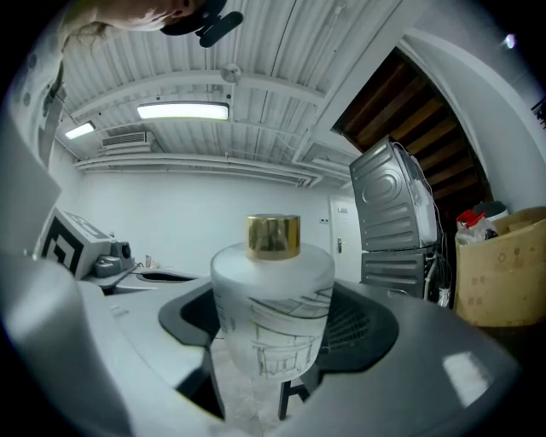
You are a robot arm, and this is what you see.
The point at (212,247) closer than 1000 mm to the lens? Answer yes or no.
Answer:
no
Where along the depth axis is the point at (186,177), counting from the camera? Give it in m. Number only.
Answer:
2.052
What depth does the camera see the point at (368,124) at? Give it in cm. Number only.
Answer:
119.1
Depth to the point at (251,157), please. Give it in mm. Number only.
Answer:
2256
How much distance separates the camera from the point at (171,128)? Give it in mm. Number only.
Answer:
1433
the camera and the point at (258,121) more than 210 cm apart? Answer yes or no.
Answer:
no
